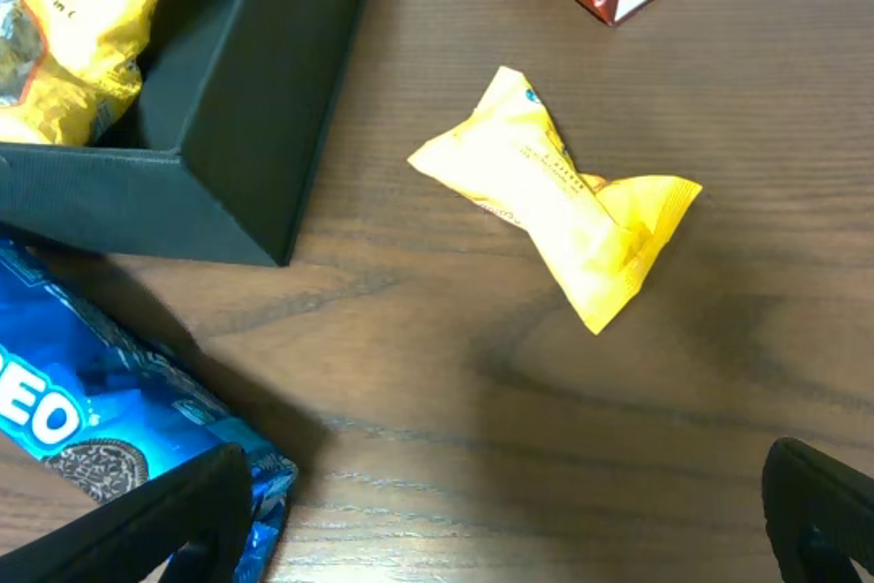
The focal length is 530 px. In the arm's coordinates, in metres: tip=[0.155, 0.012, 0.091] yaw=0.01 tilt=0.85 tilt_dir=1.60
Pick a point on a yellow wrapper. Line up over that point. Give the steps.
Yellow wrapper: pixel (598, 224)
Where the gripper would land: (506, 503)
Offset right in the image ≈ 0.033 m
Offset up in the image ≈ 0.090 m
Image right, in the arm's axes = (cos(yaw), sin(yaw)) = (cos(0.01), sin(0.01)) = (1.000, 0.010)
Image up, in the arm's axes = (-sin(yaw), cos(yaw)) = (-0.010, 1.000)
Move = offset right × image right + offset up × image up = 0.033 × (1.000, 0.010) + 0.090 × (-0.010, 1.000) = (0.032, 0.090) m
Goal = tip + move = (0.155, 0.012) + (0.032, 0.090) = (0.187, 0.102) m
Distance to move = √(0.032² + 0.090²) = 0.096 m
Lined up already (within 0.02 m)? 0.096 ≥ 0.02, so no
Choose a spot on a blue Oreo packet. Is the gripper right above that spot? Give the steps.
Blue Oreo packet: pixel (91, 395)
Where the gripper would land: (506, 503)
Offset right in the image ≈ -0.132 m
Offset up in the image ≈ 0.028 m
Image right, in the arm's axes = (cos(yaw), sin(yaw)) = (cos(0.01), sin(0.01)) = (1.000, 0.010)
Image up, in the arm's axes = (-sin(yaw), cos(yaw)) = (-0.010, 1.000)
Move = offset right × image right + offset up × image up = -0.132 × (1.000, 0.010) + 0.028 × (-0.010, 1.000) = (-0.132, 0.027) m
Goal = tip + move = (0.155, 0.012) + (-0.132, 0.027) = (0.023, 0.039) m
Distance to move = √((-0.132)² + 0.027²) = 0.135 m
Lined up (within 0.02 m)? 0.135 ≥ 0.02, so no
